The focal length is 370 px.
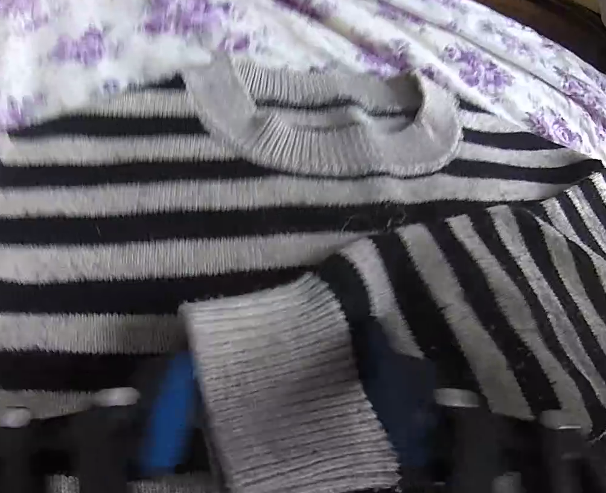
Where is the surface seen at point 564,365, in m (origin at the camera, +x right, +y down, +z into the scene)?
(0.110, 0.050, 0.120)

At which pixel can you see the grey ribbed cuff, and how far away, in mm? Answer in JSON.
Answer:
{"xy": [291, 400], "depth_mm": 98}

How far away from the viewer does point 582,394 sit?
11.3 cm

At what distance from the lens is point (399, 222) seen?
15.2 cm

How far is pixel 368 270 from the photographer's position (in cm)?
12.7

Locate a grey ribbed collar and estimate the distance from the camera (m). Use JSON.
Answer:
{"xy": [322, 135], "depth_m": 0.169}

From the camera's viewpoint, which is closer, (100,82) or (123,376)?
(123,376)

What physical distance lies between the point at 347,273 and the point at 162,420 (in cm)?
7.6

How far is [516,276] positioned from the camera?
0.140 meters

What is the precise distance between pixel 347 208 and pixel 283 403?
0.271ft

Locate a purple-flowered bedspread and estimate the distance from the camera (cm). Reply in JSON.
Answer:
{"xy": [62, 14], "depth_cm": 19.0}

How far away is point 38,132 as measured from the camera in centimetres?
13.1

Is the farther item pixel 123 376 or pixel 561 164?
pixel 561 164

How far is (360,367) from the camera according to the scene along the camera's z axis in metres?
0.104

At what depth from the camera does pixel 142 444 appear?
0.218 feet

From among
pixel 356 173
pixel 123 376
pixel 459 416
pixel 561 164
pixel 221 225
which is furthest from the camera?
pixel 561 164

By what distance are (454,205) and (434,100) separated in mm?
77

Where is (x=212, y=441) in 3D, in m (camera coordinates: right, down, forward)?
(-0.024, 0.053, 0.088)

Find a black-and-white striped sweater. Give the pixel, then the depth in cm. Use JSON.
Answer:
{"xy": [146, 255], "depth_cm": 11.5}

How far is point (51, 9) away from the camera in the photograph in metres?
0.189

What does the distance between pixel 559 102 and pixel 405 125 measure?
195 mm
